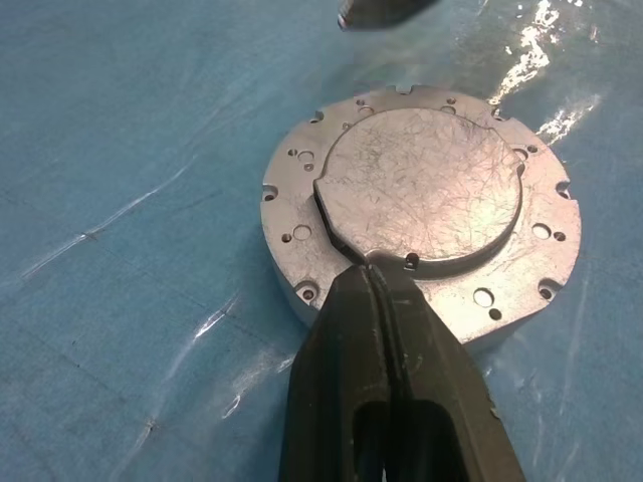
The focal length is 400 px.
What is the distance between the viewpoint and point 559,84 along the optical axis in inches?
8.82

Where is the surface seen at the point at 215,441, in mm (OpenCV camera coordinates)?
(-30, 57, 112)

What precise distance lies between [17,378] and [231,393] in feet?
0.214

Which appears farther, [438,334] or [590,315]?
[590,315]

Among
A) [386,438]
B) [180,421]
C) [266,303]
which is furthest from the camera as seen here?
[266,303]

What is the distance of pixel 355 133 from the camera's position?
4.96 inches

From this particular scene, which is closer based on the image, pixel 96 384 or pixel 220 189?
pixel 96 384

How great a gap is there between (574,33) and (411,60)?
0.413ft

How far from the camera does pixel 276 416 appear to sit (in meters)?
0.117

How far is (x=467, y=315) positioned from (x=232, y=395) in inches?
2.85

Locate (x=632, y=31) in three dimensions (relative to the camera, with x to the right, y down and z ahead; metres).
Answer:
(0.213, -0.145, 0.266)

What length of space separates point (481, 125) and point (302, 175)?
0.205 feet

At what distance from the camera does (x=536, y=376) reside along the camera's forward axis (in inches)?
4.99

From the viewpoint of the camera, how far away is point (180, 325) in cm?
13.1

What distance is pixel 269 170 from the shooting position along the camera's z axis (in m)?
0.127

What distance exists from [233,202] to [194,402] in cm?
7.8

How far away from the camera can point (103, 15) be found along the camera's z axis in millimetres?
237

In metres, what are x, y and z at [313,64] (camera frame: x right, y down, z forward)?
(-0.004, -0.100, 0.219)

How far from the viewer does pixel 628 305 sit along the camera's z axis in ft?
0.471

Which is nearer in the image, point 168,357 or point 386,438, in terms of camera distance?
point 386,438

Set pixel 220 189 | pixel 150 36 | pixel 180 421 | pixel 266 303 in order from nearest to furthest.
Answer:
pixel 180 421
pixel 266 303
pixel 220 189
pixel 150 36

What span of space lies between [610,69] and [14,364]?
0.328 metres

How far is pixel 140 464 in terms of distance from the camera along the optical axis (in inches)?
4.25
